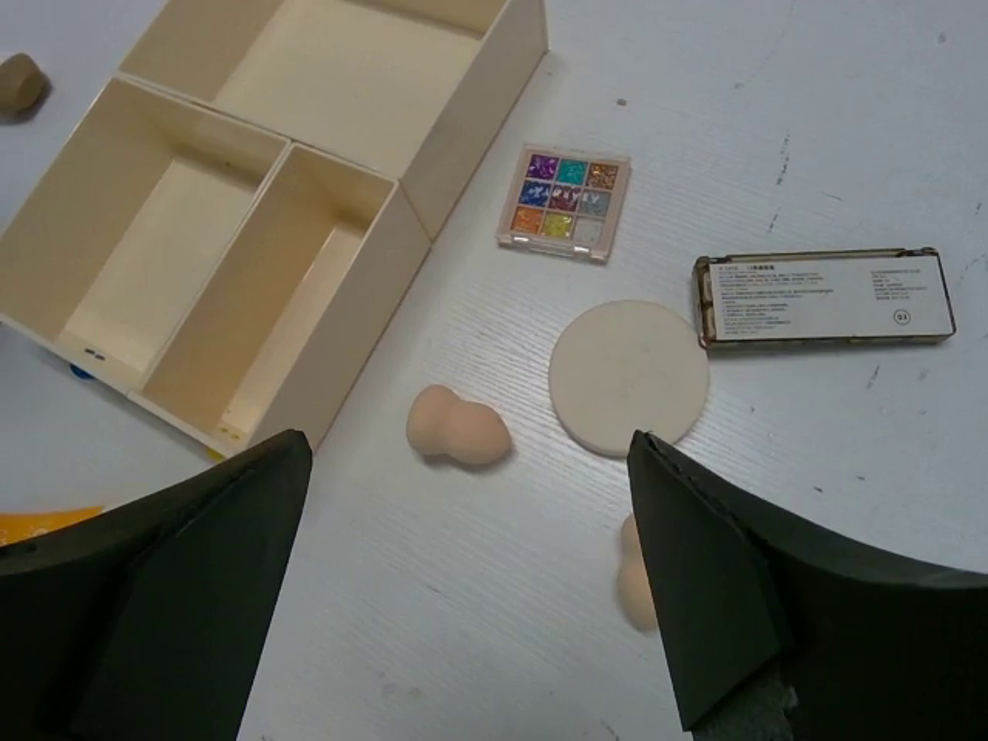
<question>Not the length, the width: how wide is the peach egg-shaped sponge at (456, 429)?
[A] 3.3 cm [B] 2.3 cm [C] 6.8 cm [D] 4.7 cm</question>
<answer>A</answer>
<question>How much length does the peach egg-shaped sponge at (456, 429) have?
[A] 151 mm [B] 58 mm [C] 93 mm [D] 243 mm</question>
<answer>B</answer>
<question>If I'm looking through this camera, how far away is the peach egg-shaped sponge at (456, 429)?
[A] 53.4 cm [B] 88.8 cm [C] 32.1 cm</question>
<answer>C</answer>
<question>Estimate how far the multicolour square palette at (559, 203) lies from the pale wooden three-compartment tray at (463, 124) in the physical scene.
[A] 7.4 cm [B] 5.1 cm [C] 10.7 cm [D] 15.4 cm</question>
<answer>A</answer>
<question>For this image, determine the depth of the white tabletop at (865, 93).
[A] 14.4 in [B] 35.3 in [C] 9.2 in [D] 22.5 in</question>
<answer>A</answer>
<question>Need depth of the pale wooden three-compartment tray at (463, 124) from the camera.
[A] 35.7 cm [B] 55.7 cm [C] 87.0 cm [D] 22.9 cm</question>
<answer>A</answer>
